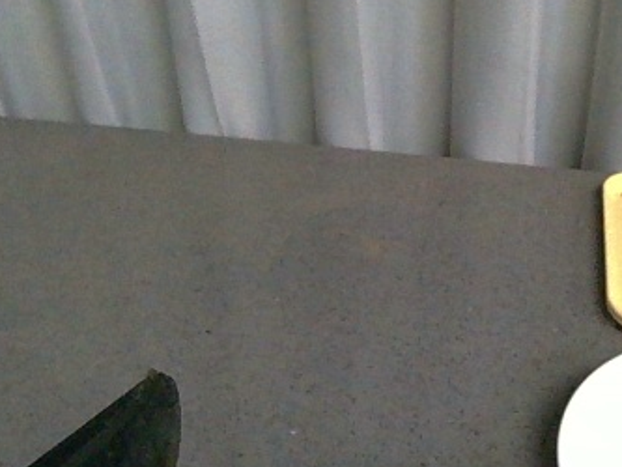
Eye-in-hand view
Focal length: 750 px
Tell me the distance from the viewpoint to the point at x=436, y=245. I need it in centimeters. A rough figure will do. I'd estimate 58 cm.
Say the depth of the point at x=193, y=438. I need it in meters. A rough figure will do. The point at x=193, y=438 sits about 0.42 m away.
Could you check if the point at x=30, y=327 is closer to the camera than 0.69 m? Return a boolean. True
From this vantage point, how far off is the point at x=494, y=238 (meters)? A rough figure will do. Approximately 0.58 m.
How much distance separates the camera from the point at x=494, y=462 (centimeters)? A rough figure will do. About 39 cm.
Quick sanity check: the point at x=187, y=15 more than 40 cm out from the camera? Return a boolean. True
